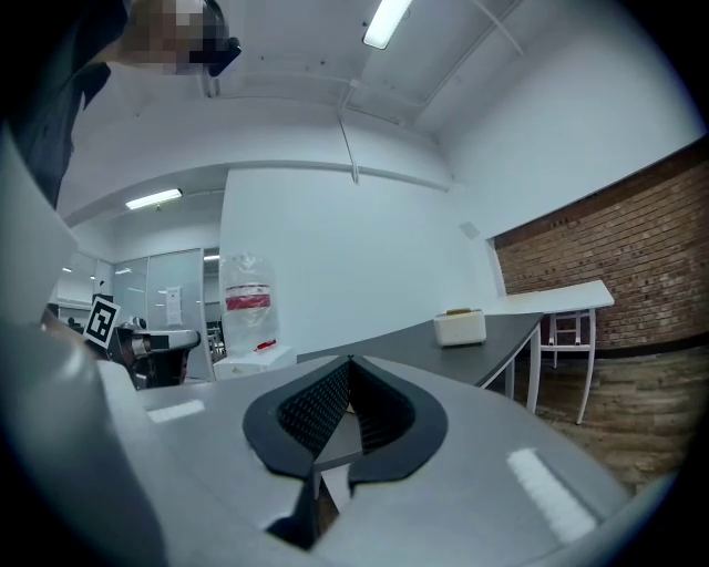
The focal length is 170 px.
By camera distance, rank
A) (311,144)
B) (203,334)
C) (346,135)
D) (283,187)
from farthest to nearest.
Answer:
(203,334)
(346,135)
(311,144)
(283,187)

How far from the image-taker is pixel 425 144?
1.721 meters

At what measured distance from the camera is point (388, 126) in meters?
1.548

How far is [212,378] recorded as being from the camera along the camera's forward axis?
82.71 inches

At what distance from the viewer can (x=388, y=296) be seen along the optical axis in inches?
46.50

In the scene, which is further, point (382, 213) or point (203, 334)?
point (203, 334)

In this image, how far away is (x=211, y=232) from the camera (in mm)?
2511

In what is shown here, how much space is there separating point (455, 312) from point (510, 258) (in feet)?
4.872

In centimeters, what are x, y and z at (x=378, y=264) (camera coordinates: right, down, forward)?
(17.6, -12.9, 120.4)

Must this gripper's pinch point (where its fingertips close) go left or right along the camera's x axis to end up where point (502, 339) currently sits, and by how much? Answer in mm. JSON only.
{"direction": "right", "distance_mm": 594}

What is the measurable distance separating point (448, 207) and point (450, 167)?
2.199 ft

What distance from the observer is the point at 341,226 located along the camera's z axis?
1.166 meters

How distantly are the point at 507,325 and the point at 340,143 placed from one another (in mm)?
1834

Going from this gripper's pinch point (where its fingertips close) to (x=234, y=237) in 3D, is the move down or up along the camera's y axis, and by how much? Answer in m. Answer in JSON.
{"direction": "up", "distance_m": 0.333}

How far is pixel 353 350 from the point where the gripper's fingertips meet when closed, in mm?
824

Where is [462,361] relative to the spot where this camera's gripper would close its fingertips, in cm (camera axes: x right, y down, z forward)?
(36.4, 21.0, 35.9)

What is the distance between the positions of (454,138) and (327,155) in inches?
68.01

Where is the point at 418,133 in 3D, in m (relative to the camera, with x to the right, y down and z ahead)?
(0.853, -1.980, 1.718)

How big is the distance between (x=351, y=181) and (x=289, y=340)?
129.4 cm

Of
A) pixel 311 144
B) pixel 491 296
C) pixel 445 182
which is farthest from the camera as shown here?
pixel 445 182

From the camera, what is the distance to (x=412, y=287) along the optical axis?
126.8cm

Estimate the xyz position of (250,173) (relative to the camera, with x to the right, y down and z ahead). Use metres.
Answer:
(-0.773, -0.816, 1.011)

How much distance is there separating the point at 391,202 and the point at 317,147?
79.9cm

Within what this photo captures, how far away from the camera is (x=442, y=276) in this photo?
4.610ft

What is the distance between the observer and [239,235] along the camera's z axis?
923 mm

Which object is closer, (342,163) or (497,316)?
(497,316)
